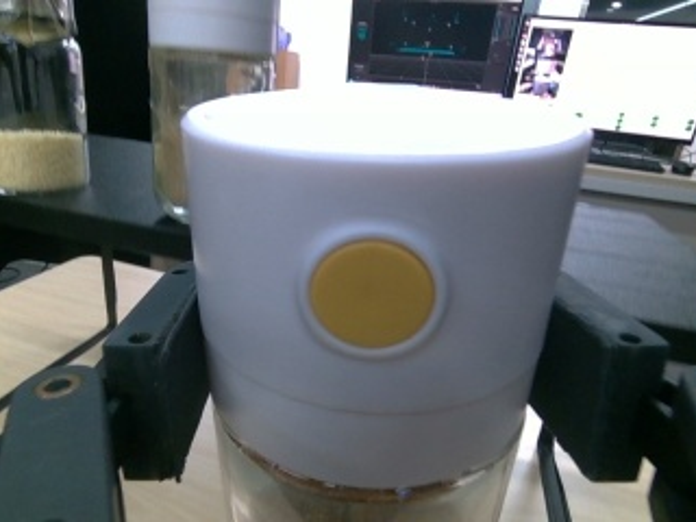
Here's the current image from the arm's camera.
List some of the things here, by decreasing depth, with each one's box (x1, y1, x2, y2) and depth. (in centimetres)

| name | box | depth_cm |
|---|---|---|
| computer monitor | [348, 0, 520, 94] | 170.5 |
| black keyboard | [589, 150, 666, 174] | 142.7 |

